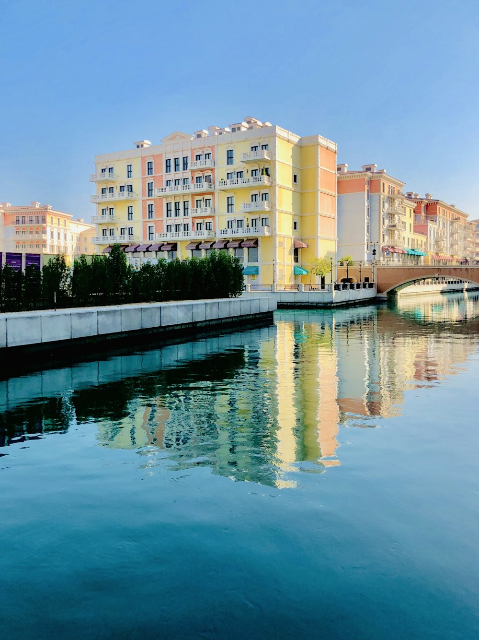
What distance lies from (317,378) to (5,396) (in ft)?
23.3

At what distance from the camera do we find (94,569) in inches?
188

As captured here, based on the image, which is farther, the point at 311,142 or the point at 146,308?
the point at 311,142

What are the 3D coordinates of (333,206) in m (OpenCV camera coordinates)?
(10.24, -12.44, 62.28)

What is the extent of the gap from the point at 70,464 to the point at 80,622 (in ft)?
11.8

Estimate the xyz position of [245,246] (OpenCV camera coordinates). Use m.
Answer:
(0.54, -7.22, 55.91)

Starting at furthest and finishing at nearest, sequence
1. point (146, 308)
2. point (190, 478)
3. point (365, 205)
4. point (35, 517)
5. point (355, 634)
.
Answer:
point (365, 205), point (146, 308), point (190, 478), point (35, 517), point (355, 634)

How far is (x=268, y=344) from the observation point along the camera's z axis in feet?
68.9

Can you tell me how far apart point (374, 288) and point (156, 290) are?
3479 centimetres

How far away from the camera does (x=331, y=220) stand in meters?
62.0

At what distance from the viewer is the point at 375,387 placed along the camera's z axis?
1286cm

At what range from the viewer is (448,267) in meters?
54.8

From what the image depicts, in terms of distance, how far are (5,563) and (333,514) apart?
3.09 meters

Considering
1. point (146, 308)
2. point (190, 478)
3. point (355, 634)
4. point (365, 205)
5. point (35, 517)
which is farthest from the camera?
point (365, 205)

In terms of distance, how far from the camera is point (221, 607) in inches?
167

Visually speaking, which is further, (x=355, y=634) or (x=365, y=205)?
(x=365, y=205)

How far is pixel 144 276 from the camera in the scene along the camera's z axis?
26328mm

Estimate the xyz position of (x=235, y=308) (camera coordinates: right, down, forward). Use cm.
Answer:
(-18, -57, 2777)

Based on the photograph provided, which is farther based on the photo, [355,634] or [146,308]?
[146,308]

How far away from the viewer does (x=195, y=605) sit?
169 inches

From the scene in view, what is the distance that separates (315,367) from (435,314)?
25.5 m

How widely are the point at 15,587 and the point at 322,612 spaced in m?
2.41

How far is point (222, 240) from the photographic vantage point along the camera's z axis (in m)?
57.6
